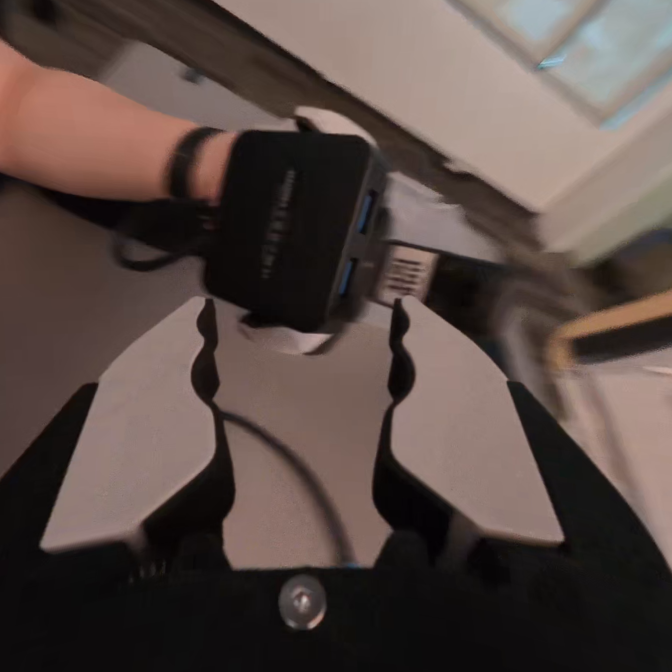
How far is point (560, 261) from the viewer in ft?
10.939

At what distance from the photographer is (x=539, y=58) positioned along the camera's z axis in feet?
8.573

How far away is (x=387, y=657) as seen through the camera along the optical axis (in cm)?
4.7

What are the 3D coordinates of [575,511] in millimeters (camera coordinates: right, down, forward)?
(37, 28, 68)

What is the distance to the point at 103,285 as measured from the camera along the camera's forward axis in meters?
0.362

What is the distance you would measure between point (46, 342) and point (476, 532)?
0.361 m

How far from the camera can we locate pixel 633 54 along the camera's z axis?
2619 mm

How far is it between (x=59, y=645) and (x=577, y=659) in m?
0.059

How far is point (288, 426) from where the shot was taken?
1.310ft

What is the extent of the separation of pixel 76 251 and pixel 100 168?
0.103m

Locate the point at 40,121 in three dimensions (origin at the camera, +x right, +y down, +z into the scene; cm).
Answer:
(-23.5, -16.9, 29.2)

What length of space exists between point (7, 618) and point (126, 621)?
0.058ft

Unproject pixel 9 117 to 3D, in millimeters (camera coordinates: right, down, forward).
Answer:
(-262, -174, 294)

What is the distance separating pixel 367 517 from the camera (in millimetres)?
398

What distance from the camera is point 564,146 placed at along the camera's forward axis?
3037 mm

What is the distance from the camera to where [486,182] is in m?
3.350
